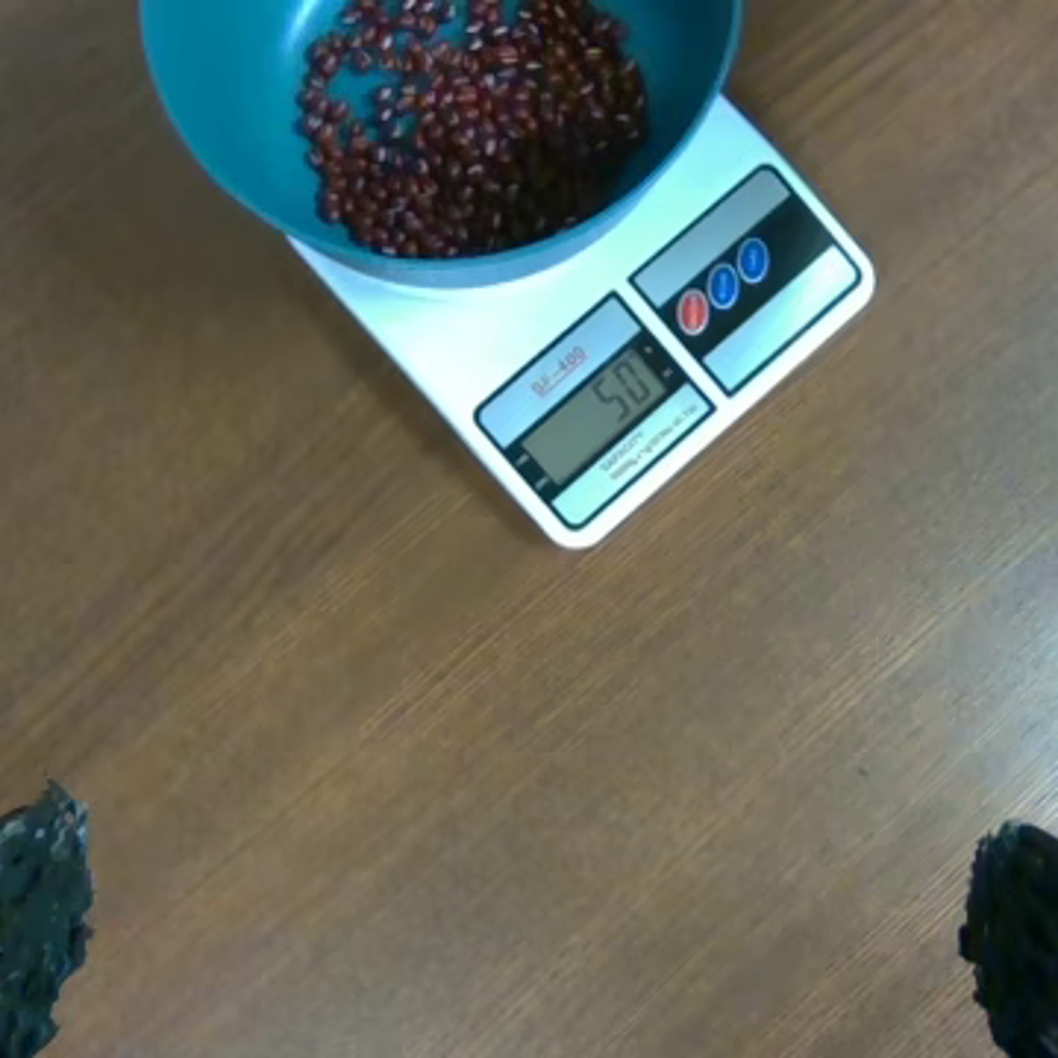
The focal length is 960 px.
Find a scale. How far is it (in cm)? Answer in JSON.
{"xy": [592, 365], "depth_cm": 33.5}
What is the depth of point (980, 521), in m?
0.348
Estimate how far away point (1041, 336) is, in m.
0.356
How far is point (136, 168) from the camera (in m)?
0.367
